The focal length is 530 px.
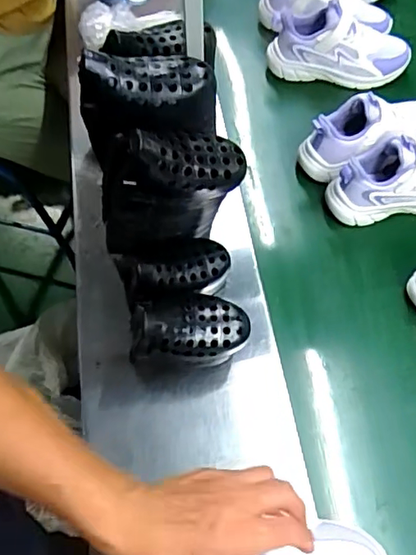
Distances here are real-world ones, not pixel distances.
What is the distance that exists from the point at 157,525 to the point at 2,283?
1.310 meters

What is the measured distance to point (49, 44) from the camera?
1.031m

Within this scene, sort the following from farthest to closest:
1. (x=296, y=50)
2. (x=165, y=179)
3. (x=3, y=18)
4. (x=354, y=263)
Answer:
1. (x=3, y=18)
2. (x=296, y=50)
3. (x=354, y=263)
4. (x=165, y=179)

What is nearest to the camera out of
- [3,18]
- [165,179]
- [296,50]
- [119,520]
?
[119,520]

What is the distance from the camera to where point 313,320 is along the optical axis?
0.712 m

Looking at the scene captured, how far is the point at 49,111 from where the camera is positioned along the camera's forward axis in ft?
3.419

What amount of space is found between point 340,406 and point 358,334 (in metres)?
0.100

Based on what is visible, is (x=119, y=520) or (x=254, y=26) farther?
(x=254, y=26)

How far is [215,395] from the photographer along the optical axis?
0.631 m

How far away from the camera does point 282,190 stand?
0.849 meters

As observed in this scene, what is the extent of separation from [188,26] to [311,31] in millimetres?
280

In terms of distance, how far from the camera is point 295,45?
2.737 feet

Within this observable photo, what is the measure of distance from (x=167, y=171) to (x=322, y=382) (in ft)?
1.057

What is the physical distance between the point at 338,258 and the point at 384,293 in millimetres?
78

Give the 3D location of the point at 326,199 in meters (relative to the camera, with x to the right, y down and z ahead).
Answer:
(0.171, -0.112, 0.761)

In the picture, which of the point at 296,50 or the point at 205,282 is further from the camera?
the point at 296,50

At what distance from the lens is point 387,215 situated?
75.5 cm

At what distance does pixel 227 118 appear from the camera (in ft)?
2.688

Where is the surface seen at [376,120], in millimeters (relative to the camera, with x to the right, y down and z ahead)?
(230, -215, 719)

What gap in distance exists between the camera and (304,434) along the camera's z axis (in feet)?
2.100

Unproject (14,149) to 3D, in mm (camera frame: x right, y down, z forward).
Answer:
(-398, -264, 1091)
